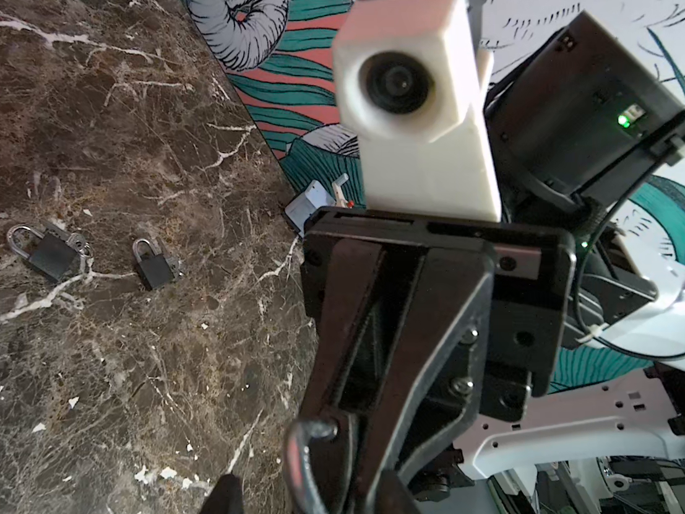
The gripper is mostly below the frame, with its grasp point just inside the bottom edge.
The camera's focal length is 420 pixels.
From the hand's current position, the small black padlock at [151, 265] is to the left.
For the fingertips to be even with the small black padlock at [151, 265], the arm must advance 308 millimetres.
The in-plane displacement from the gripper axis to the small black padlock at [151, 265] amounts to 146 millimetres to the left and 109 millimetres down.
